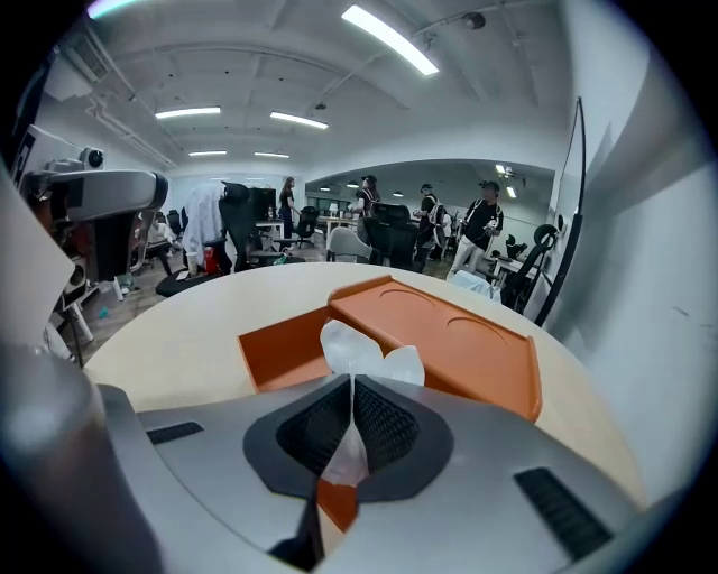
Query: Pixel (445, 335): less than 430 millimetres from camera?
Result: yep
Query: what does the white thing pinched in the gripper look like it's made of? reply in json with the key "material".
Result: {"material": "tissue paper or thin soft fabric"}
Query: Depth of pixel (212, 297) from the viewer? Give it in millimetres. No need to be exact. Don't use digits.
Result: three hundred thirty millimetres
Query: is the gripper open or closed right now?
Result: closed, pinching something
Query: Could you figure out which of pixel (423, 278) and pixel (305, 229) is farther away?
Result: pixel (305, 229)
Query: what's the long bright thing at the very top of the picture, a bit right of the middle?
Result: it's a ceiling light.
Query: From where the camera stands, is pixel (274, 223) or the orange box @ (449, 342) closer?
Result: the orange box @ (449, 342)
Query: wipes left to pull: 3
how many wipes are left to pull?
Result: 3 wipes
